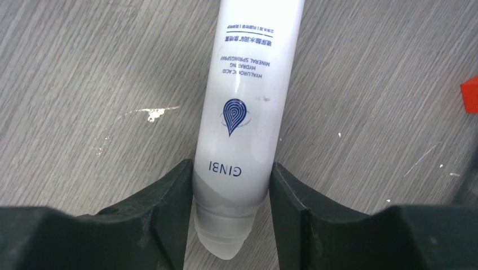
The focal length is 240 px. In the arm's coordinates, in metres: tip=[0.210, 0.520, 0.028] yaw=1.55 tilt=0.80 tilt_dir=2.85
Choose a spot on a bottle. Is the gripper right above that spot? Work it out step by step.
Bottle: pixel (257, 22)
Spot straight below the gripper: (231, 167)
Error right in the image ≈ 0.002 m
Error up in the image ≈ 0.073 m
Image right, in the arm's axes = (cos(yaw), sin(yaw)) = (cos(1.55), sin(1.55)) = (0.021, 1.000)
Image up, in the arm's axes = (-sin(yaw), cos(yaw)) = (-1.000, 0.021)
Move = error right × image right + error up × image up = 0.002 × (0.021, 1.000) + 0.073 × (-1.000, 0.021) = (-0.073, 0.004) m
New position = tip + move = (0.210, 0.520) + (-0.073, 0.004) = (0.137, 0.524) m
Length of the move = √((-0.073)² + 0.004²) = 0.073 m
Lined up (within 0.02 m)? 0.073 ≥ 0.02, so no
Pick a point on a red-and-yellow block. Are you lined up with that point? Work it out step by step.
Red-and-yellow block: pixel (470, 85)
Spot straight below the gripper: (231, 167)
Error right in the image ≈ 0.189 m
Error up in the image ≈ 0.054 m
Image right, in the arm's axes = (cos(yaw), sin(yaw)) = (cos(1.55), sin(1.55)) = (0.021, 1.000)
Image up, in the arm's axes = (-sin(yaw), cos(yaw)) = (-1.000, 0.021)
Move = error right × image right + error up × image up = 0.189 × (0.021, 1.000) + 0.054 × (-1.000, 0.021) = (-0.050, 0.190) m
New position = tip + move = (0.210, 0.520) + (-0.050, 0.190) = (0.160, 0.710) m
Length of the move = √((-0.050)² + 0.190²) = 0.196 m
Lined up (within 0.02 m)? 0.196 ≥ 0.02, so no
